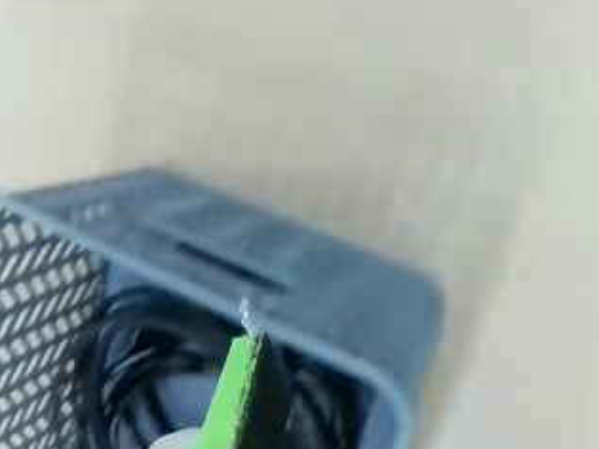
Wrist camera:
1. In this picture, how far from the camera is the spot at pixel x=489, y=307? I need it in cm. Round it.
Maybe 35 cm.
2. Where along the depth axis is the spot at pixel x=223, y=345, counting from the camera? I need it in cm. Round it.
Looks like 35 cm.
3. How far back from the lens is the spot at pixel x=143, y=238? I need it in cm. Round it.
Depth: 29 cm.
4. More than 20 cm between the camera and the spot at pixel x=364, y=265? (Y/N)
Y.
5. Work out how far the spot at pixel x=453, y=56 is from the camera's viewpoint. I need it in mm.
320 mm, roughly.
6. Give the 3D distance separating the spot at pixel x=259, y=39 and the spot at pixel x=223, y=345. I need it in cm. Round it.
Looks like 16 cm.
